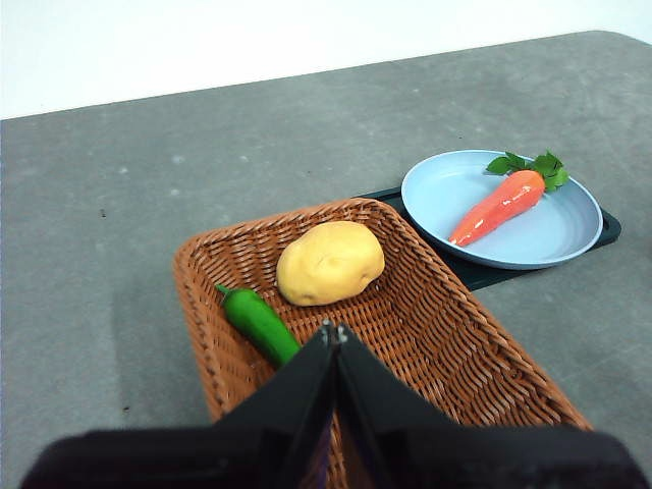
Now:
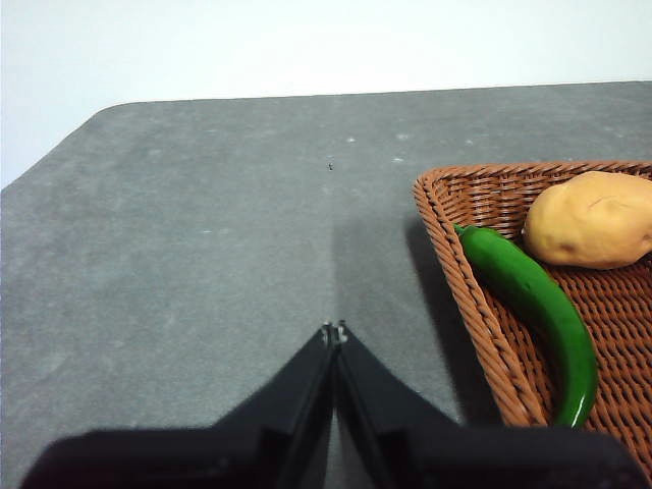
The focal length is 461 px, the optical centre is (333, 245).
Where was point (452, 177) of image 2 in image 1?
[211, 243]
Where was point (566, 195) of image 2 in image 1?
[300, 254]
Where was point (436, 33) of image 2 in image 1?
[197, 32]
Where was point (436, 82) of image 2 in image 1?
[210, 79]
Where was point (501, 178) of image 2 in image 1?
[255, 235]
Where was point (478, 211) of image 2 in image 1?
[242, 265]
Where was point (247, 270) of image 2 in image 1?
[21, 373]
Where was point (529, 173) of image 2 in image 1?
[277, 225]
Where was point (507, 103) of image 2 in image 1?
[279, 101]
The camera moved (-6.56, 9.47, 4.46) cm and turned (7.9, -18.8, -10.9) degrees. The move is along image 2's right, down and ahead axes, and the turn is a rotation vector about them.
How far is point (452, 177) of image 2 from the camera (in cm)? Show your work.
Match in image 1: (211, 243)
Lens distortion: small
Corrected for the turn = (211, 243) rotated by (-7.9, 18.8, 10.9) degrees = (361, 298)
Parallax in y = 298 - 177 = 121 px
Pixels from centre = 298 - 245 = 53 px
Depth = (focal length · move down - pixels from centre · move ahead) / parallax = (461 · 9.47 - 53 · 4.46) / 121 = (4365.67 - 236.38) / 121 = 4129.29 / 121 = 34.1 cm
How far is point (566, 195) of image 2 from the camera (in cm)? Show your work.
Match in image 1: (300, 254)
Lens distortion: small
Corrected for the turn = (300, 254) rotated by (-7.9, 18.8, 10.9) degrees = (446, 328)
Parallax in y = 328 - 195 = 133 px
Pixels from centre = 328 - 245 = 83 px
Depth = (focal length · move down - pixels from centre · move ahead) / parallax = (461 · 9.47 - 83 · 4.46) / 133 = (4365.67 - 370.18) / 133 = 3995.49 / 133 = 30.0 cm
